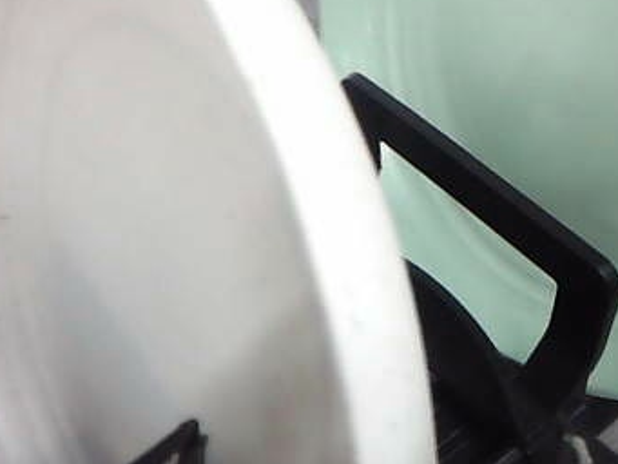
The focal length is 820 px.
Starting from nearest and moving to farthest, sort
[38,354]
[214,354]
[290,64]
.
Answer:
[290,64]
[214,354]
[38,354]

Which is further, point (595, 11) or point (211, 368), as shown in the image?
point (595, 11)

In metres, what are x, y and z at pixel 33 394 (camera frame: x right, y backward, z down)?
(-0.080, -0.247, 0.047)

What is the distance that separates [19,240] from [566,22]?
17.2cm

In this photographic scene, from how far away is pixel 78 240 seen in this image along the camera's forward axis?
0.702 feet

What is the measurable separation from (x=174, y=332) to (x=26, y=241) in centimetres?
7.7

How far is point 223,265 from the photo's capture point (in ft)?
0.523

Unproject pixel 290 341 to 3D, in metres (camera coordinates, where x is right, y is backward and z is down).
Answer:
(-0.003, -0.145, 0.019)

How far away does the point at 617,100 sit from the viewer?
23.4 centimetres

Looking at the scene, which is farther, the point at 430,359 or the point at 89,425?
the point at 430,359

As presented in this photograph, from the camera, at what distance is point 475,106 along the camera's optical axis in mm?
280

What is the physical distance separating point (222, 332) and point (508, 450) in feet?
0.347

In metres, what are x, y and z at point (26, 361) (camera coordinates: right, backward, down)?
(-0.082, -0.249, 0.038)

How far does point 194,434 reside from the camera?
0.121 metres

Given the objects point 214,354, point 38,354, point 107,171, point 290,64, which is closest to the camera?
point 290,64

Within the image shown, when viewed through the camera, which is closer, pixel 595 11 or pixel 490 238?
pixel 595 11

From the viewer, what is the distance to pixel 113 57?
6.93 inches

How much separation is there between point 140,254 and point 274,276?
0.055 m

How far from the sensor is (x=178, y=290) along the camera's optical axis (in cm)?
17.7

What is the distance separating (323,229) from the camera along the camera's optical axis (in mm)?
89

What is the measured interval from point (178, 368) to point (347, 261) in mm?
102

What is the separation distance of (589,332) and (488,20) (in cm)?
11.4

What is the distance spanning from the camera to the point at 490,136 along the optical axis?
277 mm
